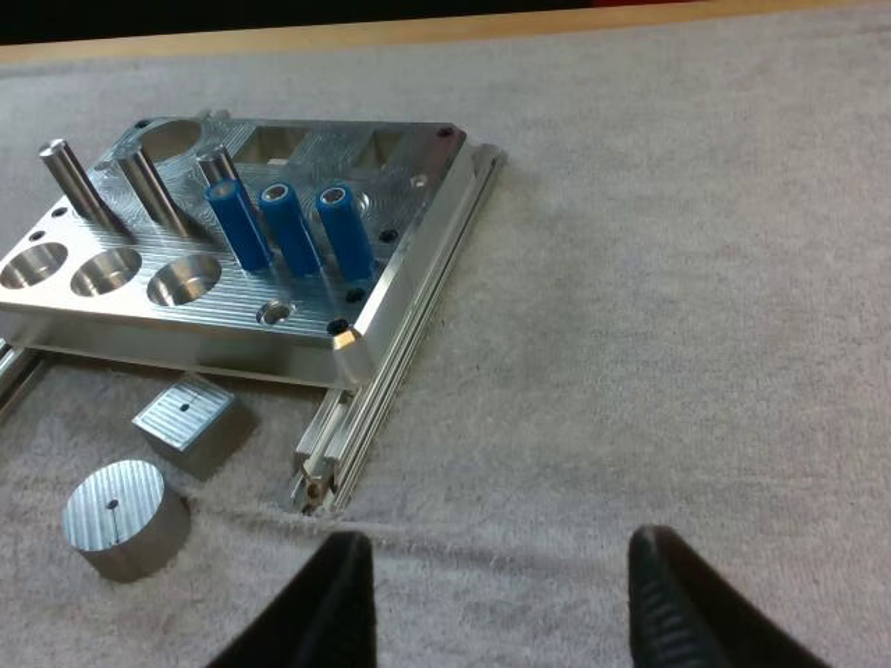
Q1. Distance of the metal fixture @ (125,521) relative to the smooth blue cylinder @ (336,202) (inches)? Roughly is fine. Spell it out.
A1. seven inches

Q2. The smooth blue cylinder @ (336,202) — how long is it (inches)? Roughly is fine. Spell it out.
A2. two inches

Q3. What's the metal fixture @ (125,521)'s width (inches)? Roughly is fine. Spell it out.
A3. two inches

